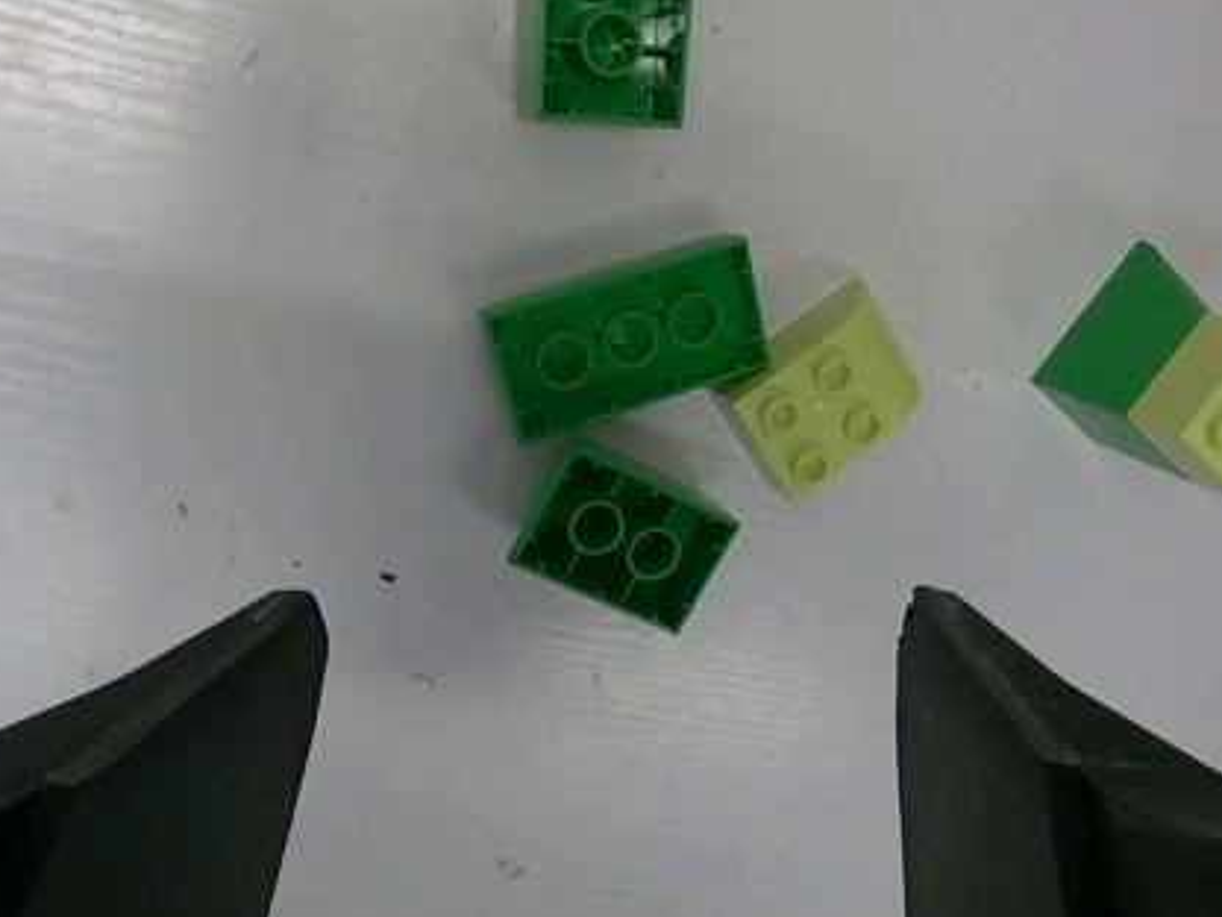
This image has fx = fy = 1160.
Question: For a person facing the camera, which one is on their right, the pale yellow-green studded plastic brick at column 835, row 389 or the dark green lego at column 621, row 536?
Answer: the dark green lego

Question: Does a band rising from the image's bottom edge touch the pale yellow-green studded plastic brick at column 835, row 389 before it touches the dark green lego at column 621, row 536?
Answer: no

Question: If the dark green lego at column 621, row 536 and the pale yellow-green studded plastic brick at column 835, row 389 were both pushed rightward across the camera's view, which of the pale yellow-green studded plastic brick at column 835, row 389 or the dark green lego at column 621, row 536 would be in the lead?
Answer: the pale yellow-green studded plastic brick

